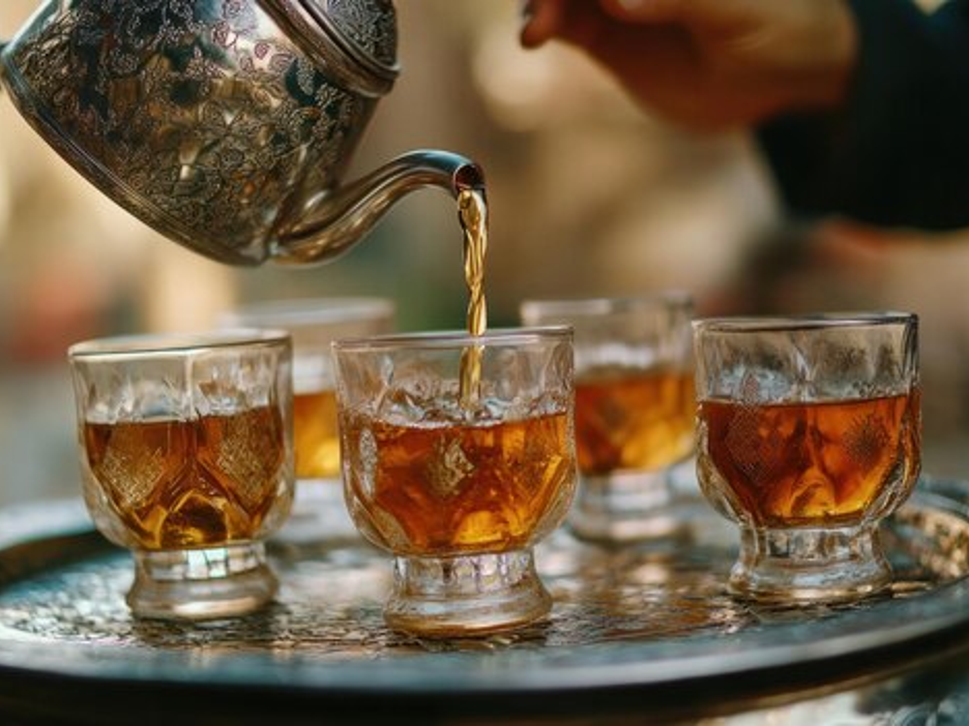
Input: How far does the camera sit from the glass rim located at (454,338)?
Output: That's 0.601 m.
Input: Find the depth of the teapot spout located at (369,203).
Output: Somewhere near 0.627 m.
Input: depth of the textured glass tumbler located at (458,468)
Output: 0.592 m.
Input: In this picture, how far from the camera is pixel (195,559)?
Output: Close to 0.651 m.
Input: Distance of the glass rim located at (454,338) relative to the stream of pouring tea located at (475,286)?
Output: Estimated: 0.022 m.
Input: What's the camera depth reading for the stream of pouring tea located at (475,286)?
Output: It's 0.618 m away.
